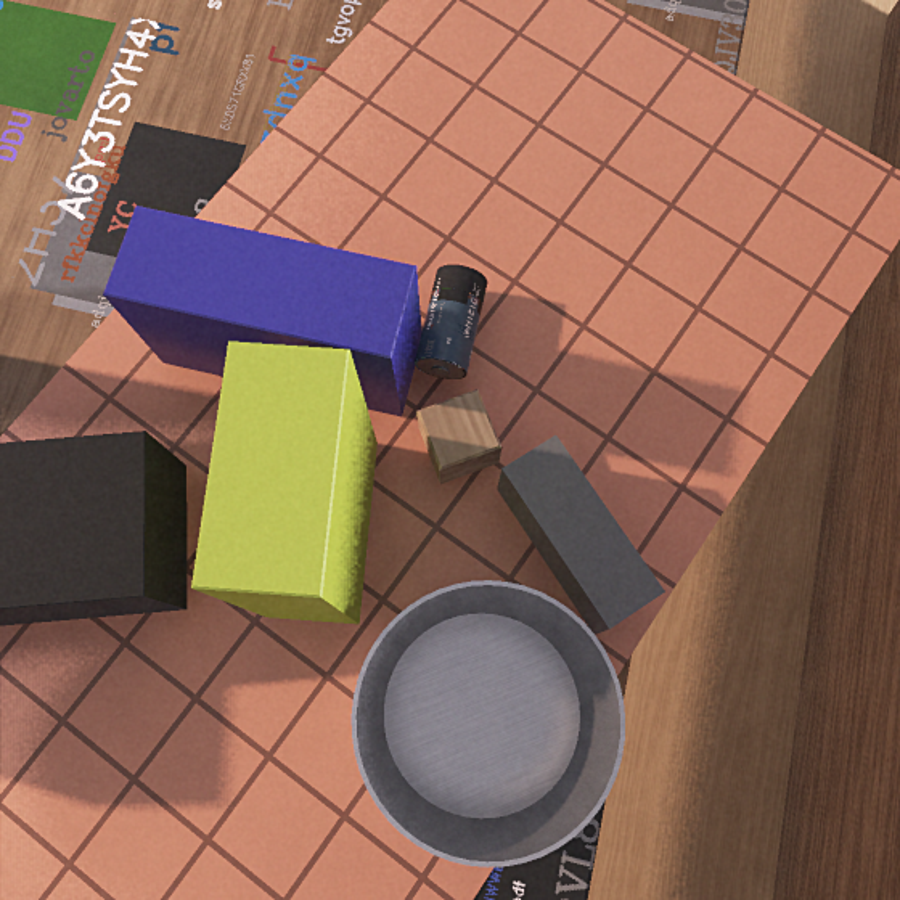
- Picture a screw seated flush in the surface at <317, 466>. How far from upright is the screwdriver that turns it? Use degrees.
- 0°
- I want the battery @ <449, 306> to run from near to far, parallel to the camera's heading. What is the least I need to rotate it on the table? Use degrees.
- 12°
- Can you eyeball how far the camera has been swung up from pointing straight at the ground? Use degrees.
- 15°
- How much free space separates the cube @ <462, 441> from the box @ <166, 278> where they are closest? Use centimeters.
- 1 cm
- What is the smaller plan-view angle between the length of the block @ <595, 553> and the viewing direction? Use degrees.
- 32°
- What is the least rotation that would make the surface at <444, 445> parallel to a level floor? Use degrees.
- 1°
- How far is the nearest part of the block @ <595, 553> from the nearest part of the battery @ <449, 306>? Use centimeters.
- 5 cm
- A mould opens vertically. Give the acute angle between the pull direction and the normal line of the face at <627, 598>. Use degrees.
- 0°
